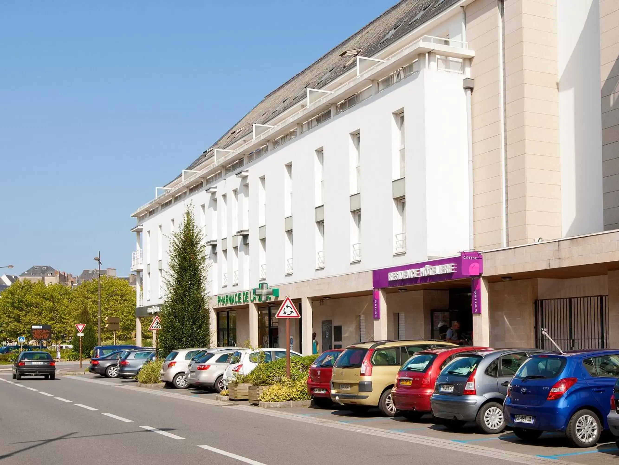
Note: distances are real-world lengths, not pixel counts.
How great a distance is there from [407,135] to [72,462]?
19312 mm

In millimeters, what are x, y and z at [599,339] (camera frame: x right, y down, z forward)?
(8205, 3010, 23381)

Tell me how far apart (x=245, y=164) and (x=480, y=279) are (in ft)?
70.8

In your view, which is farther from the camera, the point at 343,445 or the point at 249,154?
the point at 249,154

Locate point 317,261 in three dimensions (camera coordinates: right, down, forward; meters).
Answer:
(0.34, 1.25, 35.31)

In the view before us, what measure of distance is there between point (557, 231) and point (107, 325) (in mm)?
45187

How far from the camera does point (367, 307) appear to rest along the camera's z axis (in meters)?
34.1

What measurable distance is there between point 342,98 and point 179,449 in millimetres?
22637

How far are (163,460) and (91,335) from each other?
67444 mm

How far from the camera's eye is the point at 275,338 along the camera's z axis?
43.3 m

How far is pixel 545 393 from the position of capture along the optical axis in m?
12.6

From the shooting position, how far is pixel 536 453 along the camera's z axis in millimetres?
12290

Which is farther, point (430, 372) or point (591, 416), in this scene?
point (430, 372)

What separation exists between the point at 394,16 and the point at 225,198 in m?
14.3

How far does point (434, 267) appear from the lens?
1009 inches

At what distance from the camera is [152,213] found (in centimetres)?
6053

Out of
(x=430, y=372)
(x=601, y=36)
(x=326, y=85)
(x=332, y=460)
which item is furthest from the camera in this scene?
(x=326, y=85)

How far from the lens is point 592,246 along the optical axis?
66.1 feet

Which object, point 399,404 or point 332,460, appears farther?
point 399,404

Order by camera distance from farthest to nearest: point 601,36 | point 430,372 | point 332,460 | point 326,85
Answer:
point 326,85, point 601,36, point 430,372, point 332,460

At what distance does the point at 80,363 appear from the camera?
5611 cm

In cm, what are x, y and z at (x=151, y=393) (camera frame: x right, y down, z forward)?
(-552, 564, 2892)

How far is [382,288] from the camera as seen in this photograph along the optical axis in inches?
1142
